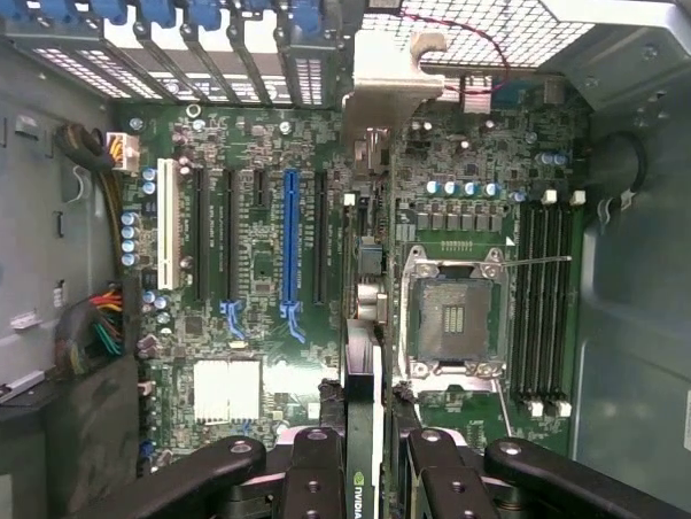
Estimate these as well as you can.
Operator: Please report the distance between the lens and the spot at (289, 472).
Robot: 8.8cm
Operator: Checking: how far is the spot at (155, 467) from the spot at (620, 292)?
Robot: 33.3cm
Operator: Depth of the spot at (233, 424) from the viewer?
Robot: 31.7cm
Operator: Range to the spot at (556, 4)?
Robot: 17.2cm
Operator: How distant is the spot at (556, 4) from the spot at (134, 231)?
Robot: 26.9cm
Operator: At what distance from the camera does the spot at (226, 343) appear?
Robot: 31.5cm
